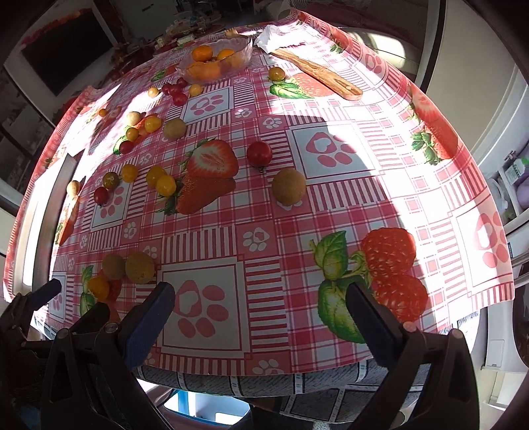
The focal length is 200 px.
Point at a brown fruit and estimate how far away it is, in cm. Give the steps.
Location: (289, 184)
Endpoints: (278, 201), (299, 172)
Size in pixels = sqrt((299 - 278)**2 + (201 - 172)**2) = 36 px
Actual size ~ 2.6 cm
Distance = focal length * actual size / size in pixels = 200 * 2.6 / 36 = 14.4 cm
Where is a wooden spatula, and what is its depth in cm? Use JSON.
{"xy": [342, 87], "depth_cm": 18.7}
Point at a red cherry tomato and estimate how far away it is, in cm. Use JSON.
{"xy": [260, 151], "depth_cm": 15.8}
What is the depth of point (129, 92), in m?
0.34
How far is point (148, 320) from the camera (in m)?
0.07
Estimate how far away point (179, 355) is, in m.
0.12
